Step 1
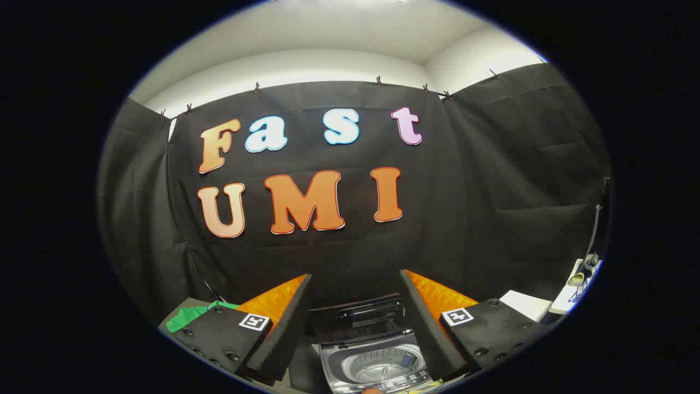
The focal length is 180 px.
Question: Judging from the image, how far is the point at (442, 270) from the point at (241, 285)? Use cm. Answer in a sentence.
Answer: A straight line from the point at (442, 270) to the point at (241, 285) would be 130.1 cm long.

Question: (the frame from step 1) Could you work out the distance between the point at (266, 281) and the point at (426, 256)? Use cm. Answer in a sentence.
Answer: Between the point at (266, 281) and the point at (426, 256), the distance is 97.3 cm.

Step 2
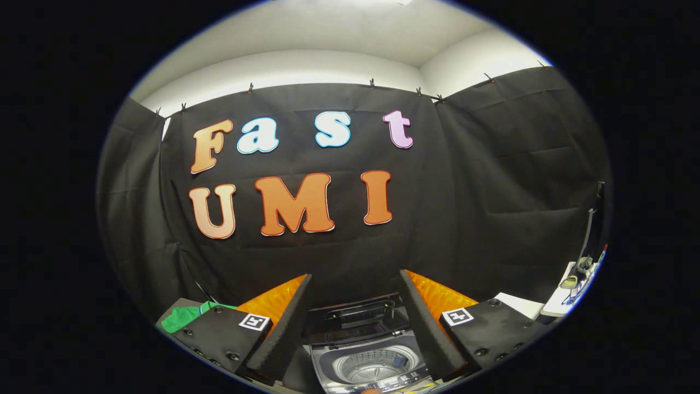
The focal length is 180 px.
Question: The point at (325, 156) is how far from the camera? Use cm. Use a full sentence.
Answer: The distance between the camera and the point at (325, 156) comes out to 90.5 cm.

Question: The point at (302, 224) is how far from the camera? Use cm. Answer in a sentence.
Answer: The camera is separated from the point at (302, 224) by 87.7 cm.

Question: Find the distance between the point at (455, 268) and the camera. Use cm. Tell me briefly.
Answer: The depth of the point at (455, 268) is 104.6 cm.

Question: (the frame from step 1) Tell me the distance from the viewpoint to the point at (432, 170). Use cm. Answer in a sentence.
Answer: The z-distance from the camera to the point at (432, 170) is 100.1 cm.

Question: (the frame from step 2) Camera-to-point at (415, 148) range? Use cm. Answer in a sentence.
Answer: From the look of it, the point at (415, 148) is 104.1 cm from the camera.

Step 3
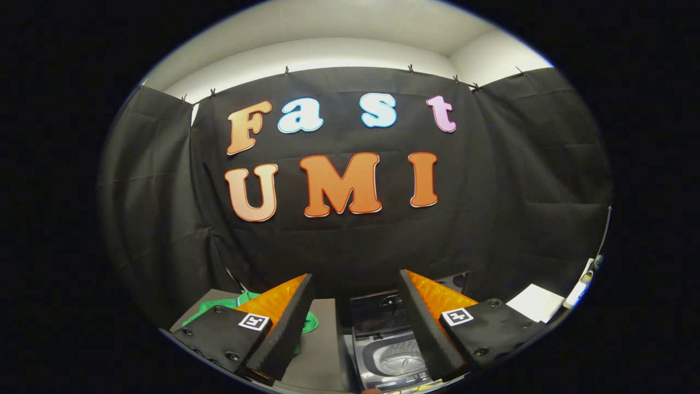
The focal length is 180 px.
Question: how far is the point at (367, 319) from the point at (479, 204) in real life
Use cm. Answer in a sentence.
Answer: The point at (367, 319) lies at a distance from the point at (479, 204) of about 97.9 cm.

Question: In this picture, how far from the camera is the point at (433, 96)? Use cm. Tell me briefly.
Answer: The point at (433, 96) is at a depth of 86.0 cm.

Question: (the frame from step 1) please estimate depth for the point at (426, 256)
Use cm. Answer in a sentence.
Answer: The camera is separated from the point at (426, 256) by 100.1 cm.

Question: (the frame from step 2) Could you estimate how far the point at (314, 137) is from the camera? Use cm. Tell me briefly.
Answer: The depth of the point at (314, 137) is 89.3 cm.

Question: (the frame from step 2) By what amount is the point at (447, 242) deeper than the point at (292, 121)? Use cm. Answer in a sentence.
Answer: The depth offset of the point at (447, 242) relative to the point at (292, 121) is 19.1 cm.

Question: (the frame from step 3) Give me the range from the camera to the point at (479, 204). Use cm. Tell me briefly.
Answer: The point at (479, 204) is at a depth of 92.2 cm.

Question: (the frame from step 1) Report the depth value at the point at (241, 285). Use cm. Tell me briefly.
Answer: The point at (241, 285) sits 84.6 cm from the camera.

